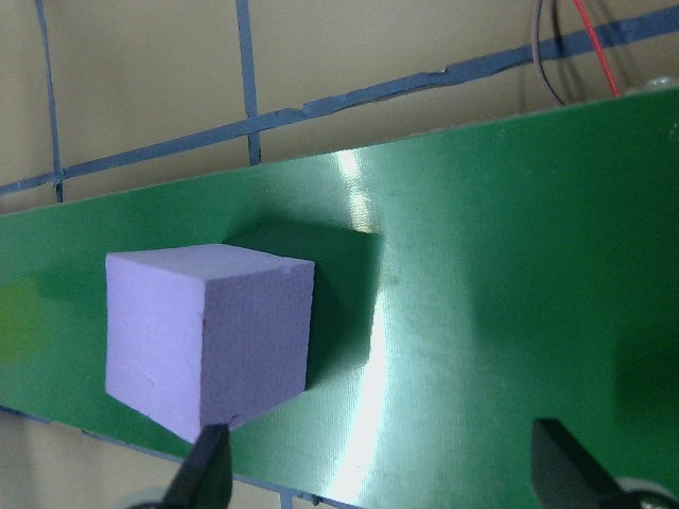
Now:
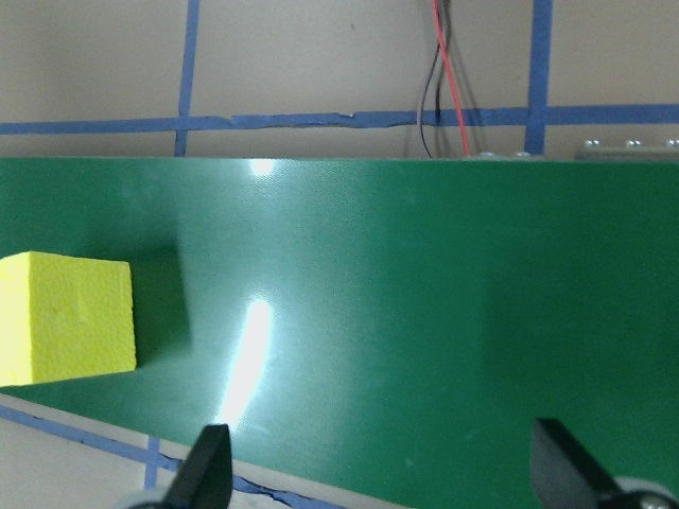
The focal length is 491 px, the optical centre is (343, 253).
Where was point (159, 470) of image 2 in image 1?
[294, 498]
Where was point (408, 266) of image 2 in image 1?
[564, 257]
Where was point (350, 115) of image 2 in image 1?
[441, 70]
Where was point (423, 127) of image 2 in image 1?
[543, 64]
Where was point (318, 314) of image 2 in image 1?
[448, 332]
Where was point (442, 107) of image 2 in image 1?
[564, 32]
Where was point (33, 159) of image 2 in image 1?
[109, 197]
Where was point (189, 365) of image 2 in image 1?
[304, 404]
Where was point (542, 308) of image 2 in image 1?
out of view
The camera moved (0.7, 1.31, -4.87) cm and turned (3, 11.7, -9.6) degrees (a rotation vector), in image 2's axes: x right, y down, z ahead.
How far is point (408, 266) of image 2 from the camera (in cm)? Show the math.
Match in image 1: (564, 257)
Lens distortion: small
Corrected for the turn = (564, 257) rotated by (-3, -11.7, 9.6) degrees = (448, 308)
Shift in y = 308 - 266 = 42 px
Pixels from centre = 308 - 253 = 55 px
Depth = (focal length * move down - pixels from centre * move ahead) / shift = (491 * 1.31 - 55 * (-4.87)) / 42 = (643.21 - (-267.85)) / 42 = 911.06 / 42 = 21.7 cm
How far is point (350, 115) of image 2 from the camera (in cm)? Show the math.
Match in image 1: (441, 70)
Lens distortion: small
Corrected for the turn = (441, 70) rotated by (-3, -11.7, 9.6) degrees = (365, 113)
Shift in x = 365 - 350 = 15 px
Pixels from centre = 365 - 343 = 22 px
Depth = (focal length * move right - pixels from centre * move ahead) / shift = (491 * 0.7 - 22 * (-4.87)) / 15 = (343.7 - (-107.14)) / 15 = 450.84 / 15 = 30.1 cm
